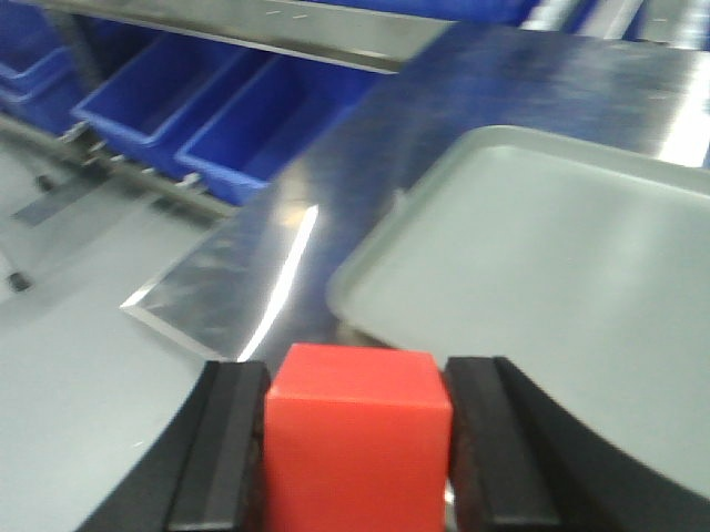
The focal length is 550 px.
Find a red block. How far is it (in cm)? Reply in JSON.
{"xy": [357, 444], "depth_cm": 9.6}
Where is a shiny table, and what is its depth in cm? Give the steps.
Position in the image: (332, 166)
Opposite edges: (132, 308), (673, 48)
Span in the image = sqrt((673 - 132)^2 + (308 - 48)^2) = 600 px
Real span ≈ 56.0 cm
Distance = focal length * real span / span in the image = 550 * 56.0 / 600 = 51.3 cm
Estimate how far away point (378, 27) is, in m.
0.751
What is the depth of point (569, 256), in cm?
37.6
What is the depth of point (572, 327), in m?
0.336
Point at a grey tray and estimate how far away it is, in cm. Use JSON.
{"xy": [531, 288], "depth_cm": 36.2}
